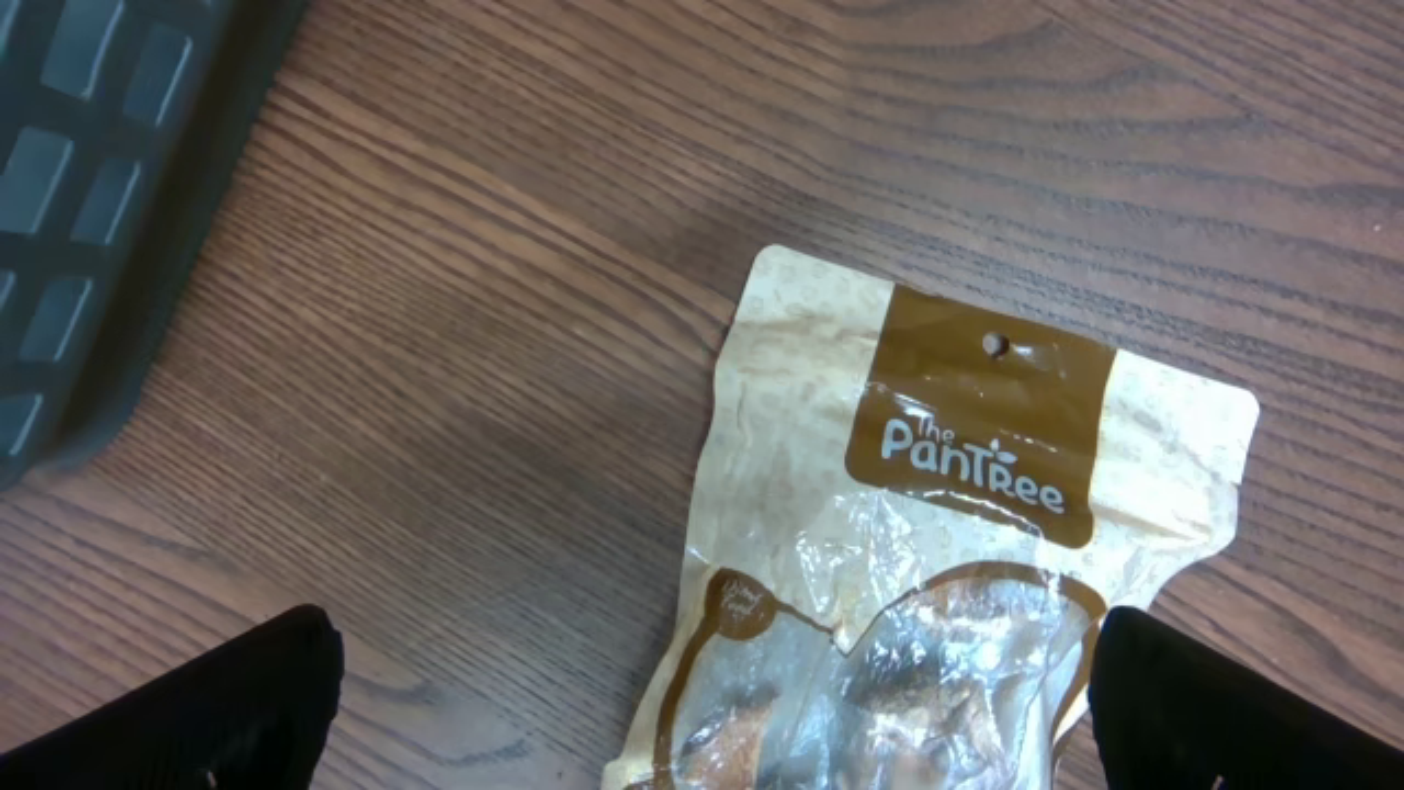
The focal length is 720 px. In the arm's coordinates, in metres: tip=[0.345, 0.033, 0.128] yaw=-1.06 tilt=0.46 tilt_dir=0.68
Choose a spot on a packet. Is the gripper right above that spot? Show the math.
Packet: at (972, 472)
Where the gripper would land: (733, 508)
Offset right in the image ≈ 0.066 m
Offset up in the image ≈ 0.012 m
Image right, in the arm's axes = (cos(yaw), sin(yaw)) = (cos(-1.06), sin(-1.06)) = (0.489, -0.872)
Image up, in the arm's axes = (-sin(yaw), cos(yaw)) = (0.872, 0.489)
Move = offset right × image right + offset up × image up = 0.066 × (0.489, -0.872) + 0.012 × (0.872, 0.489) = (0.043, -0.052) m
New position = tip + move = (0.345, 0.033) + (0.043, -0.052) = (0.388, -0.019) m
Distance to move = √(0.043² + (-0.052)²) = 0.067 m
Lined up (within 0.02 m)? 0.067 ≥ 0.02, so no
